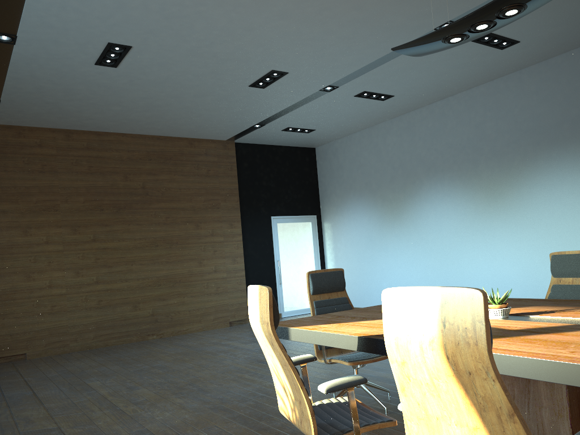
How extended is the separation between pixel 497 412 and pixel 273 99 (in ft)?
22.8

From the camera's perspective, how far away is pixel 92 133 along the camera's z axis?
28.4 feet

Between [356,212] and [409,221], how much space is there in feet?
4.79

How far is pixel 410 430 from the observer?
69.7 inches

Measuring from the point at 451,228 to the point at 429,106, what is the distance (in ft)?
7.11

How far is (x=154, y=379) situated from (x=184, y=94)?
3.98 metres

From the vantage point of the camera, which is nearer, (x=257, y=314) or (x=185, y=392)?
(x=257, y=314)

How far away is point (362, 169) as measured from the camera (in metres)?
10.2

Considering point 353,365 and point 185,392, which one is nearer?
point 353,365

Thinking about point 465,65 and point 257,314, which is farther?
point 465,65

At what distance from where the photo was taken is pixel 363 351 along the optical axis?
2.66 metres

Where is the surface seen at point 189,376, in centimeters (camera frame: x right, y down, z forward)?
(-114, 154, 571)

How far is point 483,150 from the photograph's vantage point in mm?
7899

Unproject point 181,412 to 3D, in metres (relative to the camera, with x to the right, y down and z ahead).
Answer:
(-0.93, 1.48, 4.32)

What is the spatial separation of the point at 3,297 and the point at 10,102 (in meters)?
2.95

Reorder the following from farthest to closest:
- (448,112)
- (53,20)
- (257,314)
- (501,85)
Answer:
(448,112), (501,85), (53,20), (257,314)

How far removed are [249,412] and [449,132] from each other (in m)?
6.14

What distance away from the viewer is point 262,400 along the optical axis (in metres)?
4.47

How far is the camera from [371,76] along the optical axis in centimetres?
711

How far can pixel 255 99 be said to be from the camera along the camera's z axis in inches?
303

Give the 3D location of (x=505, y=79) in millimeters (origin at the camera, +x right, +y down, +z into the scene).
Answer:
(3237, -2429, 7537)

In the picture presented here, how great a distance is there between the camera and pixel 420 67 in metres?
6.91

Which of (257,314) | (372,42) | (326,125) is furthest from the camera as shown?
(326,125)
